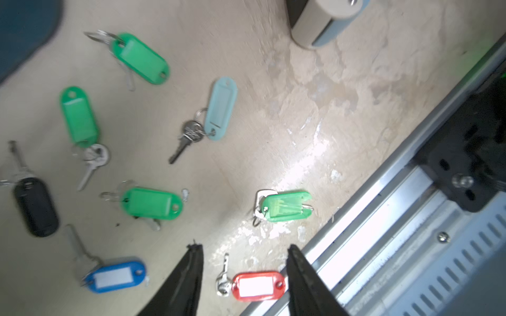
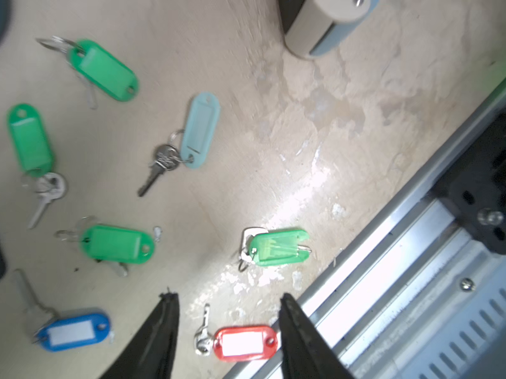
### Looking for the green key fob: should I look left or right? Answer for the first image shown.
left

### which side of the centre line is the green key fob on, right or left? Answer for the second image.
left

